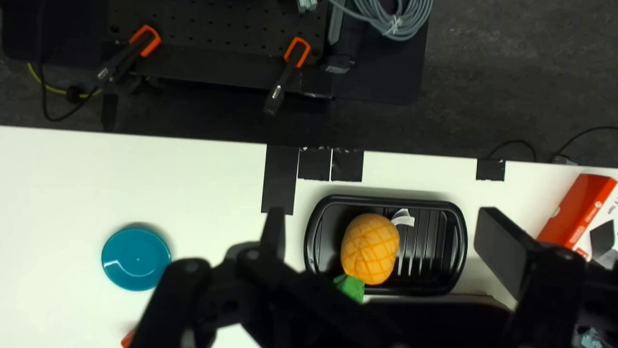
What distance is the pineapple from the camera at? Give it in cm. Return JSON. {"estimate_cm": 48.1}
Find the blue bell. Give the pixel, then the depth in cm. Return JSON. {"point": null, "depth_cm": null}
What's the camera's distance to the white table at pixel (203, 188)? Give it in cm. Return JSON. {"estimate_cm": 53.8}
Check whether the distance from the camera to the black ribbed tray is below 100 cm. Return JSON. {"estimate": true}
